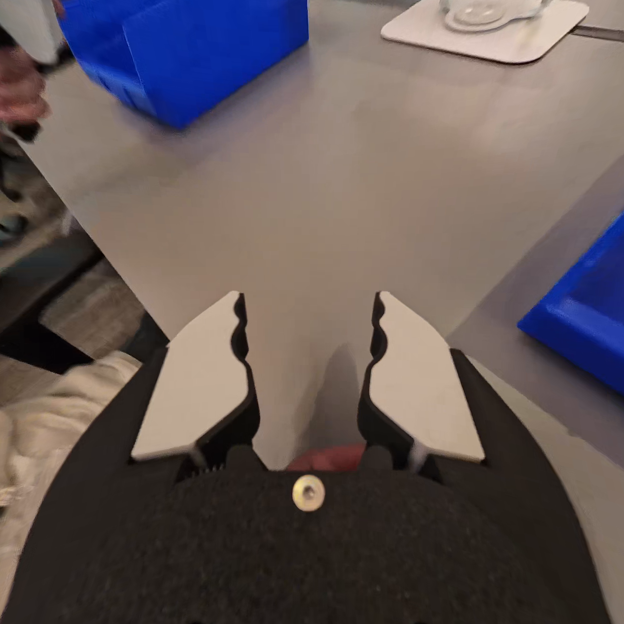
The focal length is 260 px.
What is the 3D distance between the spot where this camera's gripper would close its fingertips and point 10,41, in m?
0.329

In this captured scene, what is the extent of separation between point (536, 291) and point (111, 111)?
1.983ft

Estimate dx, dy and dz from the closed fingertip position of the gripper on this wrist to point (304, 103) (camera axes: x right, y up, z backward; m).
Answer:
(-0.009, 0.261, -0.197)

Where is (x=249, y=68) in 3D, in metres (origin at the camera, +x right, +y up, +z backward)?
(-0.088, 0.344, -0.370)

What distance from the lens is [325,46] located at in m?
0.404

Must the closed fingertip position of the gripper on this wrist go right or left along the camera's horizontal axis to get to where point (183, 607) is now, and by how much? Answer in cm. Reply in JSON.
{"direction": "left", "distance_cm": 1.8}

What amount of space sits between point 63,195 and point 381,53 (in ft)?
1.533

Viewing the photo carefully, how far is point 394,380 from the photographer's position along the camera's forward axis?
0.254 feet

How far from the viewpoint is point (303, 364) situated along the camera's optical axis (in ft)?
0.620

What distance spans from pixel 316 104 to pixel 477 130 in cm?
19.4

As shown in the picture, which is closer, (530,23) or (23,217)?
(530,23)

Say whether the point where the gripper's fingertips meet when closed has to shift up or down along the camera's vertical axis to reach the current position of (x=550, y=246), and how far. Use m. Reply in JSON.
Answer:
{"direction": "up", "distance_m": 0.041}

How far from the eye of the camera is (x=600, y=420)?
148 millimetres

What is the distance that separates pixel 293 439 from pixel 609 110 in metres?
0.419

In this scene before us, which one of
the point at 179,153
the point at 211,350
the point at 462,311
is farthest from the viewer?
the point at 179,153

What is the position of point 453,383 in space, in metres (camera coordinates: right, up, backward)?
(0.042, -0.021, -0.077)

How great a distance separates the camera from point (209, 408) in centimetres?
6.9

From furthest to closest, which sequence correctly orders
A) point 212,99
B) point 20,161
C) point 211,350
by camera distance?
point 20,161 → point 212,99 → point 211,350

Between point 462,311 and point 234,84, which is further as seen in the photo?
point 234,84

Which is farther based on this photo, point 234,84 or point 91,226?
point 234,84

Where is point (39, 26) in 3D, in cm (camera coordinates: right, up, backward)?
(-21.2, 22.2, -20.4)

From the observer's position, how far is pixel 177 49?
0.298m

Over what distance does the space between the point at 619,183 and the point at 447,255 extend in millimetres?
157

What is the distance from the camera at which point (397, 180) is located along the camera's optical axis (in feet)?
0.839

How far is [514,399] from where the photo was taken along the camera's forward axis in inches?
6.25

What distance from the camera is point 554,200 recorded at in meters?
0.218
